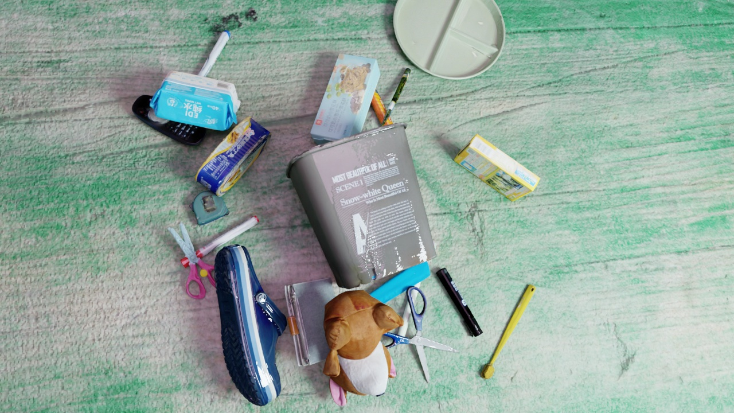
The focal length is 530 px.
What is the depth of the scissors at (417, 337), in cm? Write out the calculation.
Opposite edges: (411, 286), (428, 382)
Physical size across the view ~ 16.5 cm
Apparent size = sqrt((428 - 411)**2 + (382 - 286)**2) = 97 px
Depth = focal length * physical size / apparent size = 530 * 16.5 / 97 = 90.2 cm
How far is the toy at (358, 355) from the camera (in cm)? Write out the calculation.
Opposite edges: (345, 291), (344, 405)
Physical size across the view ~ 17.4 cm
Apparent size = sqrt((345 - 344)**2 + (405 - 291)**2) = 114 px
Depth = focal length * physical size / apparent size = 530 * 17.4 / 114 = 80.9 cm
